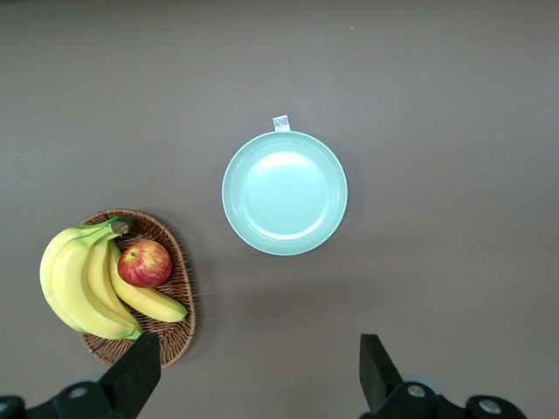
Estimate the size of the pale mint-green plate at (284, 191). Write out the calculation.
Physical span ~ 19.6 cm
Opposite edges: (222, 193), (347, 193)
Apparent span = 347 - 222 = 125 px
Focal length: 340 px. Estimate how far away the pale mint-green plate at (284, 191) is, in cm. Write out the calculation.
Distance = focal length * physical span / apparent span = 340 * 19.6 / 125 = 53.3 cm
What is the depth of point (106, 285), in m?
0.508
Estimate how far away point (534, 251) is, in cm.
55.3
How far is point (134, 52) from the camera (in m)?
0.541
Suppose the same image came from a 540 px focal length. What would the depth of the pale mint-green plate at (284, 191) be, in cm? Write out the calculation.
Distance = focal length * physical span / apparent span = 540 * 19.6 / 125 = 84.7 cm
